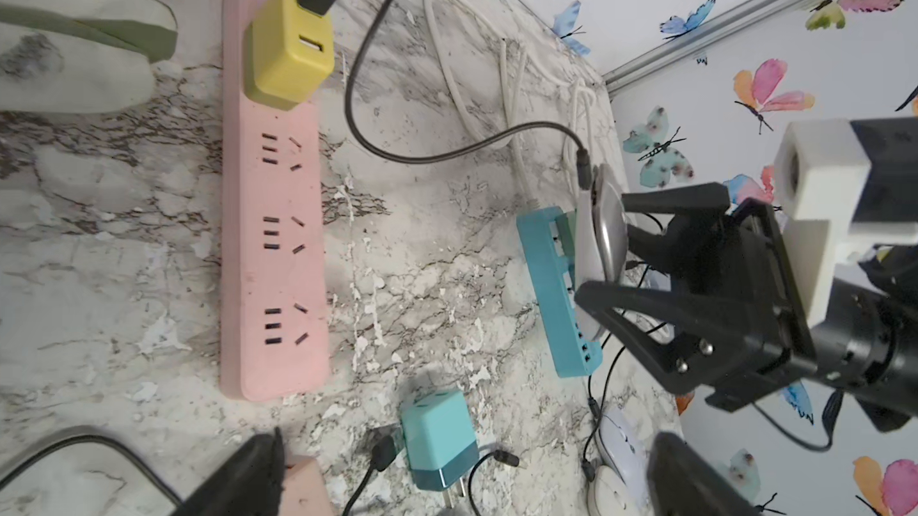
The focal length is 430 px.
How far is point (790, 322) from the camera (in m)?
0.19
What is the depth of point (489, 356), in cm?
35.5
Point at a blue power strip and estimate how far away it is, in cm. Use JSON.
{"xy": [551, 266], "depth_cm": 42.5}
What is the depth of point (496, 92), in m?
0.48
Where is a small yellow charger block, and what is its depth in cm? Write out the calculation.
Position in the image: (287, 37)
Opposite edges: (246, 95), (319, 15)
Apparent size = sqrt((319 - 246)^2 + (95 - 15)^2) = 108 px
Physical size: about 5.2 cm
Distance = focal length * physical size / apparent size = 430 * 5.2 / 108 = 20.7 cm
